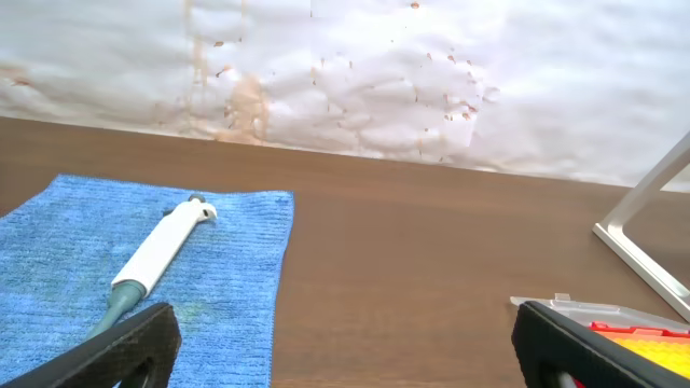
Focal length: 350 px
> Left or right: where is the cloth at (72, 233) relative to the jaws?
Left, judging by the image.
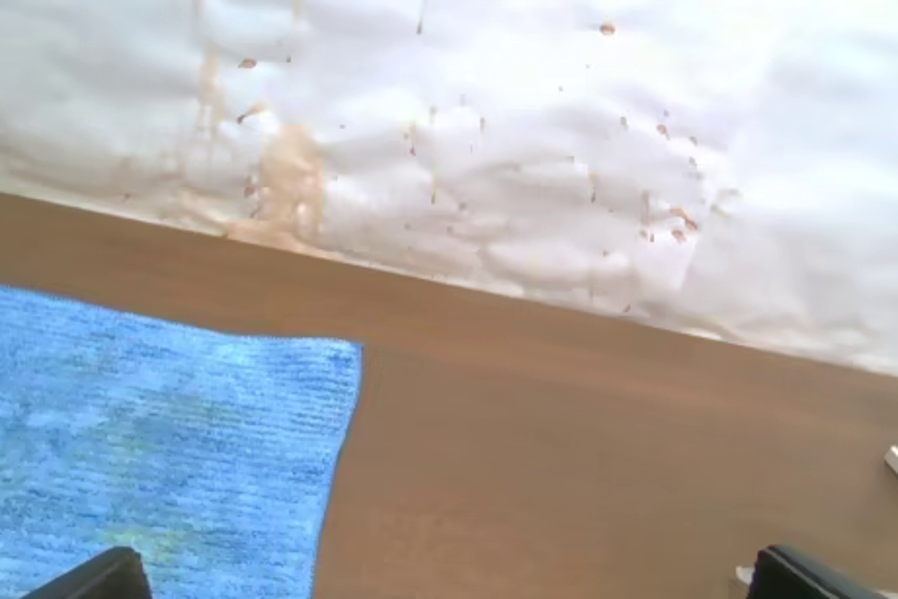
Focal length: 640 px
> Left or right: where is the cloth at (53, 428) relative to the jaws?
Left, judging by the image.
